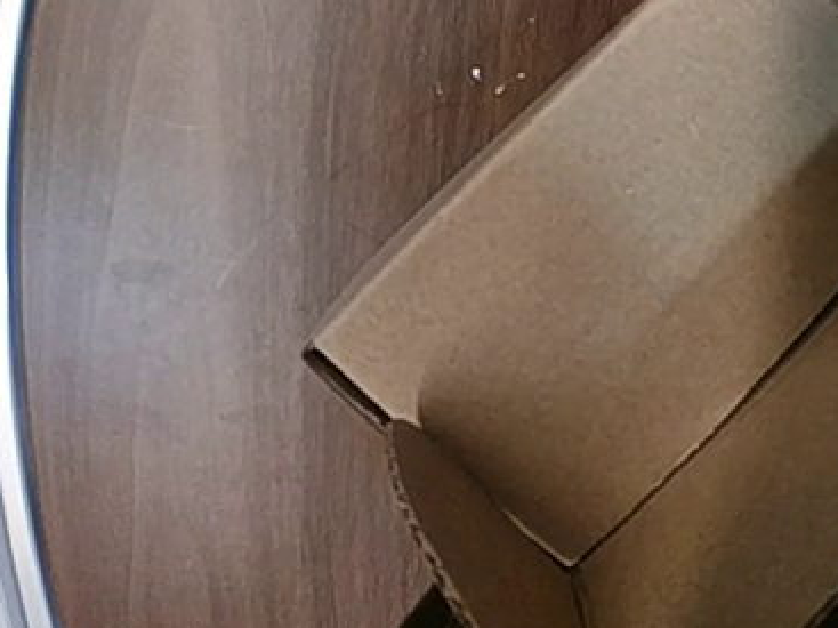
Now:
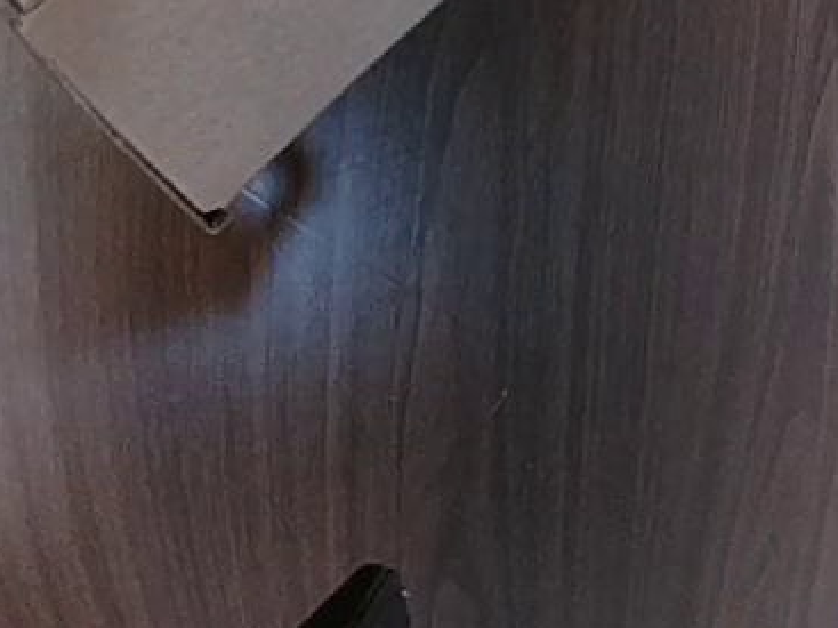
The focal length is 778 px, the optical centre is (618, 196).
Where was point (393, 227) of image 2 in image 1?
hidden
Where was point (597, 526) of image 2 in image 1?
out of view
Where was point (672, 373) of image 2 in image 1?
out of view
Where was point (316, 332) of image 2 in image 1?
hidden
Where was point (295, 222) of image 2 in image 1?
hidden
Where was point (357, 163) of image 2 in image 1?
hidden
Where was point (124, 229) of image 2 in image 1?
hidden
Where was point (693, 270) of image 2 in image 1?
out of view
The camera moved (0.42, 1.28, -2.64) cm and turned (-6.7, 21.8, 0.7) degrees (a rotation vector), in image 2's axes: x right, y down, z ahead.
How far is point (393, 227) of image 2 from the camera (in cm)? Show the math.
In image 1: hidden, so can't triangulate
Depth: about 24.7 cm
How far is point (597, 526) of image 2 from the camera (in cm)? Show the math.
In image 1: out of view, so can't triangulate
Depth: about 30.1 cm
